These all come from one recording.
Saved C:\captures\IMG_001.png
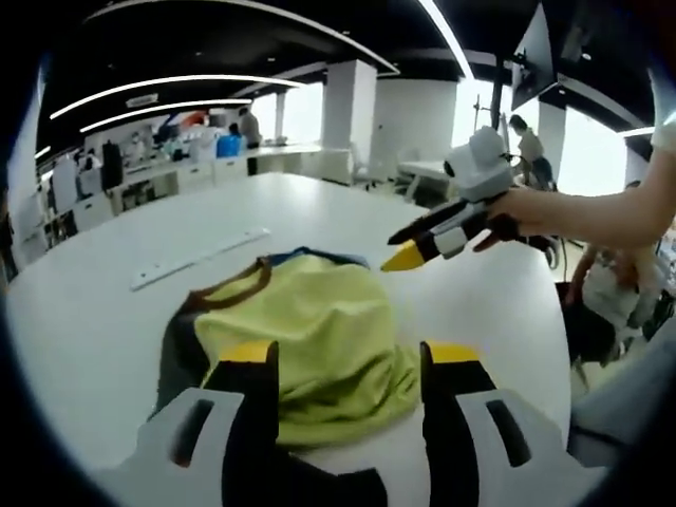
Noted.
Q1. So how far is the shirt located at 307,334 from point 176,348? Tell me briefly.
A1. It's about 155 mm.

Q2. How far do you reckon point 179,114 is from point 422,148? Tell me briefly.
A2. It's about 6031 mm.

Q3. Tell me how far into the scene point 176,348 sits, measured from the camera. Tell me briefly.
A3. It's roughly 169 mm from the lens.

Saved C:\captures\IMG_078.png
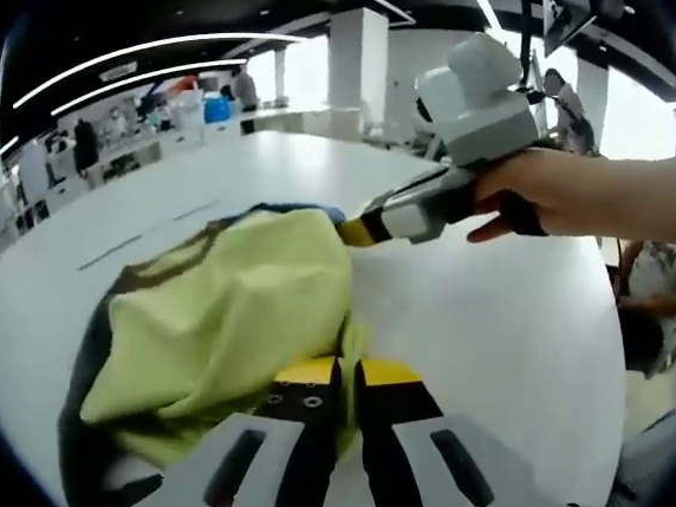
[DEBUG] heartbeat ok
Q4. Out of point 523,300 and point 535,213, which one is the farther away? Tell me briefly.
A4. I'd go with point 523,300.

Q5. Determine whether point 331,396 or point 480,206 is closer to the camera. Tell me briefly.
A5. That would be point 331,396.

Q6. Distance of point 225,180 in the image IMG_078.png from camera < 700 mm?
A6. yes

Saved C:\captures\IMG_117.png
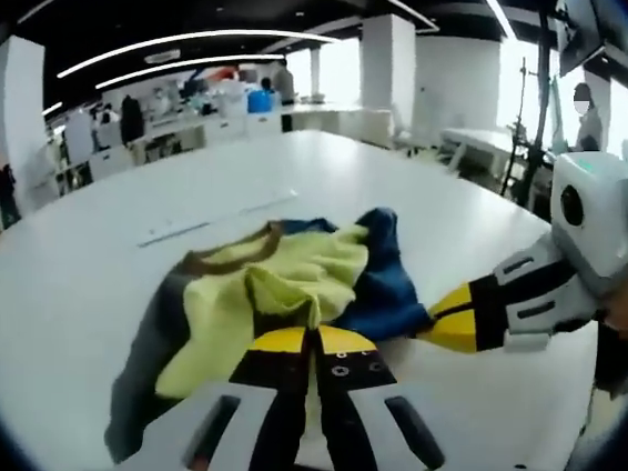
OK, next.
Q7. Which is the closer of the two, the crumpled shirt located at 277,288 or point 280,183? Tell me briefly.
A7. The crumpled shirt located at 277,288, I think.

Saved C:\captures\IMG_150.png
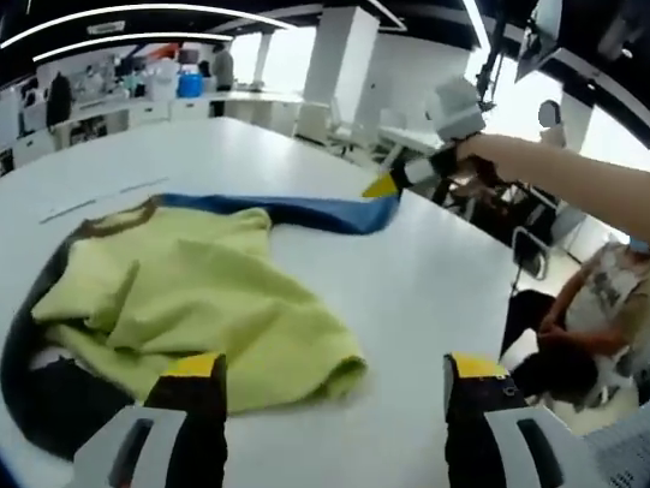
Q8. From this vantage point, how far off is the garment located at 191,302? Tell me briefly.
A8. Roughly 171 mm from the viewpoint.

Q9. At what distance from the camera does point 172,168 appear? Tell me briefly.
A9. Its depth is about 437 mm.

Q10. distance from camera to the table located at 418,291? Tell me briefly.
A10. 280 mm or so.

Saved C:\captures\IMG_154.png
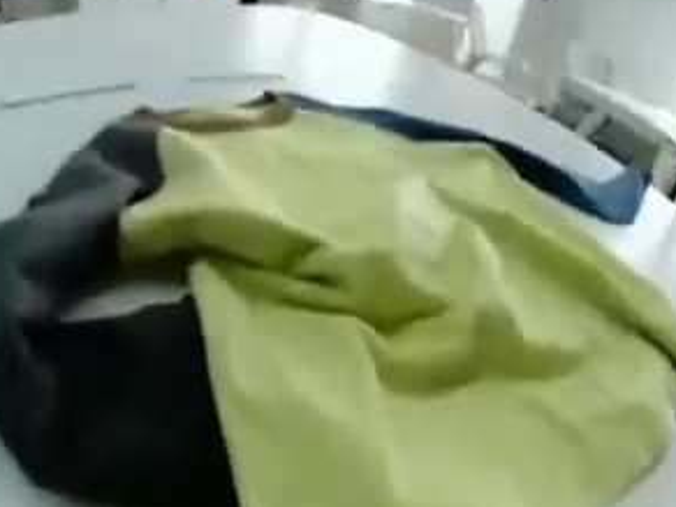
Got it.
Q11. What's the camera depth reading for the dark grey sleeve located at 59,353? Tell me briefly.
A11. Somewhere near 146 mm.

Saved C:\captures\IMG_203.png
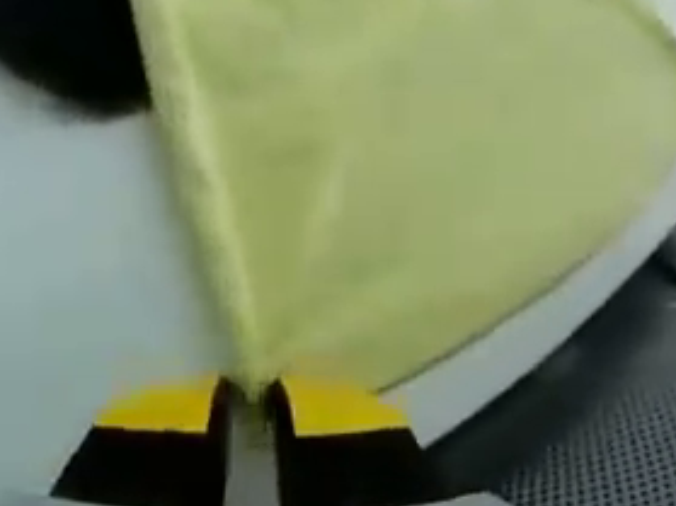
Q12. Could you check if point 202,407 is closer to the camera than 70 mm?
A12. no

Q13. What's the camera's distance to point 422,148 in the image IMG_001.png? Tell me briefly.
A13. Roughly 3932 mm.

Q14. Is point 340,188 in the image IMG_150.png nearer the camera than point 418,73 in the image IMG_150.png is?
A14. yes

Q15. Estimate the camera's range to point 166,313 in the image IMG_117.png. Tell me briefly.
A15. About 196 mm from the camera.

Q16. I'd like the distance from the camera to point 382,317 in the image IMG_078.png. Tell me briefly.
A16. 176 mm, roughly.

